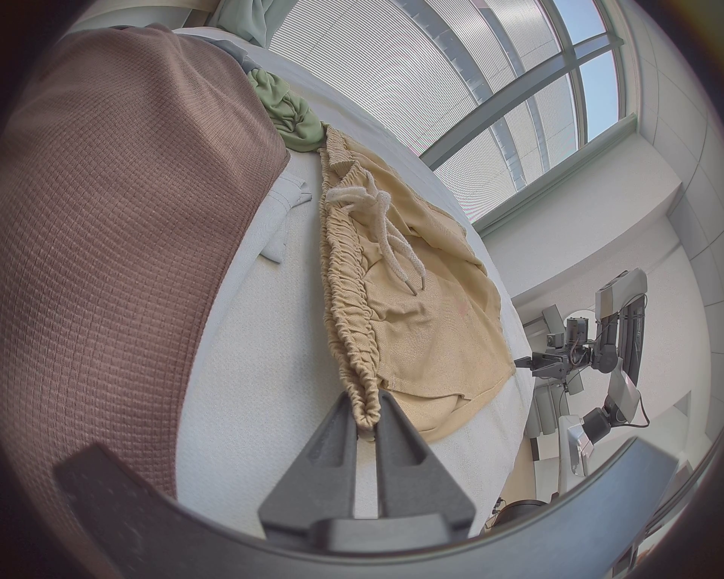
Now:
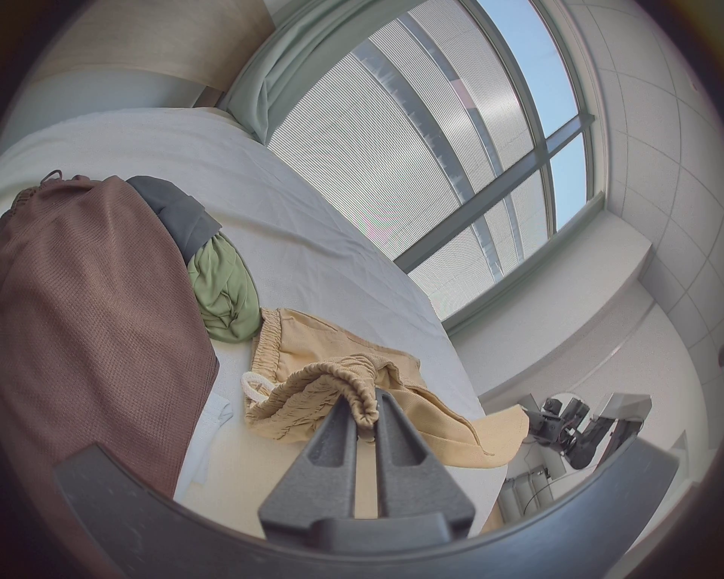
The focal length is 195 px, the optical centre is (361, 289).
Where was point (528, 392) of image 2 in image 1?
[551, 303]
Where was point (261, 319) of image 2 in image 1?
[325, 134]
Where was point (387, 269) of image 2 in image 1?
[415, 159]
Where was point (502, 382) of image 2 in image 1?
[528, 289]
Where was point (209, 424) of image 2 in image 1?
[288, 191]
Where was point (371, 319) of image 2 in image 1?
[414, 183]
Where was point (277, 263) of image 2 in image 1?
[319, 113]
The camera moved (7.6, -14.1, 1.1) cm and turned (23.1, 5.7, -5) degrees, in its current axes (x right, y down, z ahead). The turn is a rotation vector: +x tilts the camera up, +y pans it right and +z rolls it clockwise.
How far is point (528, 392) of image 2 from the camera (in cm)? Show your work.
In image 1: (551, 303)
Lens distortion: too large to triangulate
Depth by eye ≈ 173.8 cm
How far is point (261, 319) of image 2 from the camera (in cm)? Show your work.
In image 1: (325, 134)
Lens distortion: too large to triangulate
Depth by eye ≈ 23.6 cm
